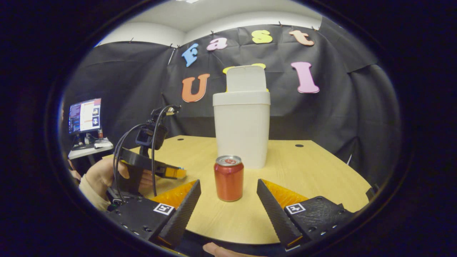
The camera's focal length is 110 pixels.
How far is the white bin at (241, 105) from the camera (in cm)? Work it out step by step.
True size ≈ 18.1 cm
Opposite edges: (214, 117), (269, 117)
Size in pixels = 269 − 214 = 55 px
Depth = focal length × true size ÷ size in pixels = 110 × 18.1 ÷ 55 = 36.2 cm
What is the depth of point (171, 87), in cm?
99.6
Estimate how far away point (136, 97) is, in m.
0.73
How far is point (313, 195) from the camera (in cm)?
18.1
